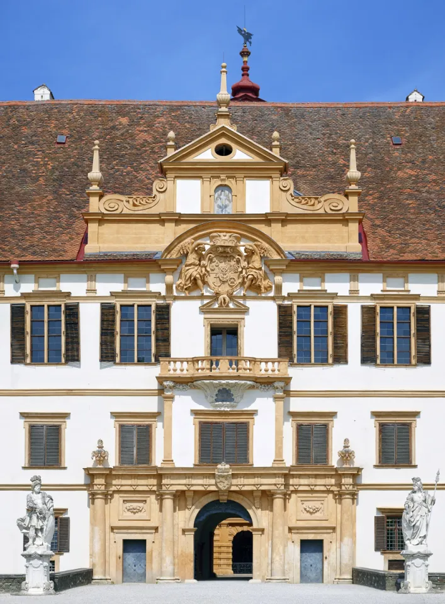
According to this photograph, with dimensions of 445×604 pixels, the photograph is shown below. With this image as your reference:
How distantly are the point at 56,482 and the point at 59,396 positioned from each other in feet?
10.6

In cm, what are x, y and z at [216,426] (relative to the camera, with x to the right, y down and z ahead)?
(-21, 463, 6038)

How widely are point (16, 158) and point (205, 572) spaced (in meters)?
18.6

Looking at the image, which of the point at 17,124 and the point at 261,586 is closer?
the point at 261,586

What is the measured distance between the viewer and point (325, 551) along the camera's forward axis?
60094 mm

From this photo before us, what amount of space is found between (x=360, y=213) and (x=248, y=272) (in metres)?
4.85

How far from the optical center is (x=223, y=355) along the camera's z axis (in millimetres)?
61469

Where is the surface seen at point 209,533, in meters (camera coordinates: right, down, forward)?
(-0.51, 9.46, 66.44)

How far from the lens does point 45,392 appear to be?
61.0 meters

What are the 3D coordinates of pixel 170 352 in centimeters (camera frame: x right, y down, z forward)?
(-196, 190, 6100)

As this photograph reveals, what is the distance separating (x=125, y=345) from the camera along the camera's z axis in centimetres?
6116

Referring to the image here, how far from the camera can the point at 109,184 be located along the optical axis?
2584 inches

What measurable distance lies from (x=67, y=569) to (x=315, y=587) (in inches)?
369

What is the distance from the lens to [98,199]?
6209cm

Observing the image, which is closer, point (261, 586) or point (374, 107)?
point (261, 586)

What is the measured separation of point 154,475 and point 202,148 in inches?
492

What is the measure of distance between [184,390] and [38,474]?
624cm

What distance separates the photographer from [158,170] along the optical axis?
66375 mm

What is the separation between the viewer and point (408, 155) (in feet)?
221

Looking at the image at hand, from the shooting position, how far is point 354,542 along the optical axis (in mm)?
60000
